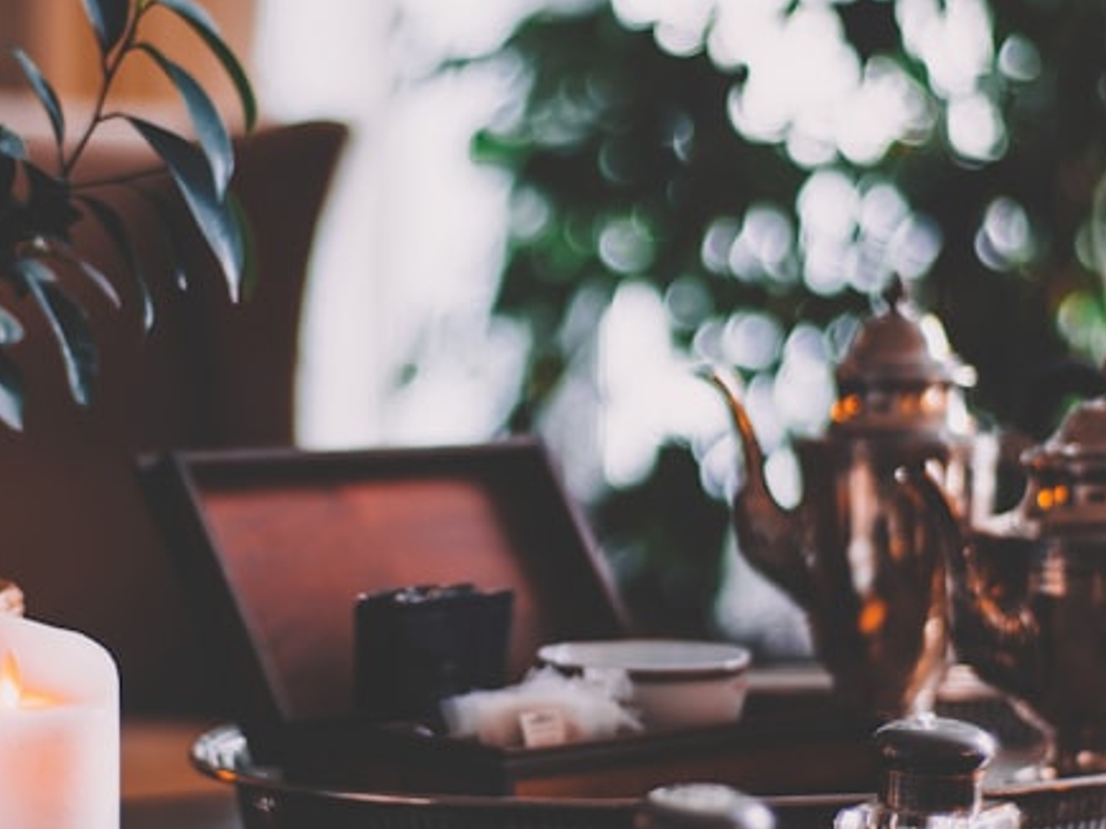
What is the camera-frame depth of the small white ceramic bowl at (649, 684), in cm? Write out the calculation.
Opposite edges: (540, 662), (751, 668)
Physical span across the view: about 10.2 cm
Apparent span = sqrt((751 - 540)^2 + (668 - 662)^2) = 211 px
Focal length: about 2450 px
Depth = focal length * physical span / apparent span = 2450 * 10.2 / 211 = 118.4 cm
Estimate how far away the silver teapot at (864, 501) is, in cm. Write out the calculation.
Opposite edges: (899, 282), (872, 720)
Physical span across the view: about 23.4 cm
Apparent span = sqrt((899 - 872)^2 + (720 - 282)^2) = 439 px
Depth = focal length * physical span / apparent span = 2450 * 23.4 / 439 = 130.6 cm
